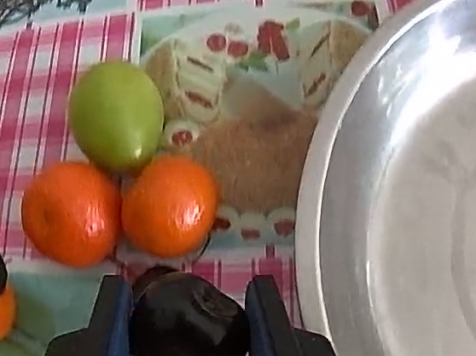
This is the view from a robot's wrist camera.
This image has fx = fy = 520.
Input: If the large green fruit at (118, 117) were picked up and set down right beside the dark plum, would it have moved mostly toward the camera or away from the camera?
[1] toward the camera
[2] away from the camera
Output: [1]
Input: Suppose a radar at the camera lens pinged once. Would the echo off the dark plum arrive before the echo off the large green fruit at (118, 117)?
[1] yes
[2] no
Output: [1]
Input: If the photo were a map with north at the top, would the dark plum be south of the large green fruit at (118, 117)?
[1] yes
[2] no
Output: [1]
